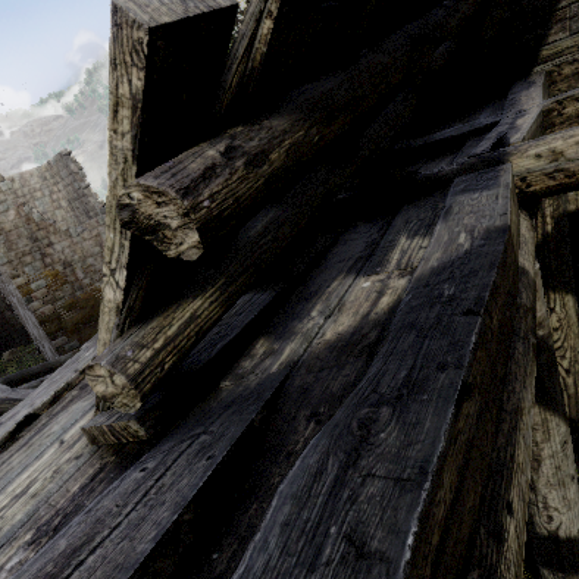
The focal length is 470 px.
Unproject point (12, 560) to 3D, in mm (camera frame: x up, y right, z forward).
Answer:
(-978, -994, 1616)

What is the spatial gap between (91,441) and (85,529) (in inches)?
33.1

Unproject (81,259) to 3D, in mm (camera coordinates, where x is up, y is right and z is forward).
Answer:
(1410, -10580, 24787)

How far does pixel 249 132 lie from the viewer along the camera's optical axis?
1.49 metres

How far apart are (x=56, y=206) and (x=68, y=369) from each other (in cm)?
2949

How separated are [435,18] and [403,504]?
3.50m

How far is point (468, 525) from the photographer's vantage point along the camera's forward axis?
124 cm

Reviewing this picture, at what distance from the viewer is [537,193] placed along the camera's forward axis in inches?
133

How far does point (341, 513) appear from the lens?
1.06m

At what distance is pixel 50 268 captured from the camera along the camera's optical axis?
23.9 meters

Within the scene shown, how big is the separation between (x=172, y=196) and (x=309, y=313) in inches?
59.1

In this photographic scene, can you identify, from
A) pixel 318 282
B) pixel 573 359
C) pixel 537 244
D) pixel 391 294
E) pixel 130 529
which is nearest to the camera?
pixel 130 529

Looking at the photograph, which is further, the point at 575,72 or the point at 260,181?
the point at 575,72

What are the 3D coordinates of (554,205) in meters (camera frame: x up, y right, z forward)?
(0.88, 2.83, 5.06)

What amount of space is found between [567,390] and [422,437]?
19.3 ft

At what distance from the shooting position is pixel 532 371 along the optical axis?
2.11 meters

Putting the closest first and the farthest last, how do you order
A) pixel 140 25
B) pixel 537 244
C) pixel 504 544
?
1. pixel 140 25
2. pixel 504 544
3. pixel 537 244

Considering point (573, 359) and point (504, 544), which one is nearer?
point (504, 544)

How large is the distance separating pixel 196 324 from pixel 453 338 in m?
0.98

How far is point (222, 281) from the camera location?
208 cm

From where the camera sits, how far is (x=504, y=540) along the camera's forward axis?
1.36 meters

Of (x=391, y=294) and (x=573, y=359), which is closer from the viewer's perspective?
(x=391, y=294)

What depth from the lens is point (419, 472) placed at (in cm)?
109
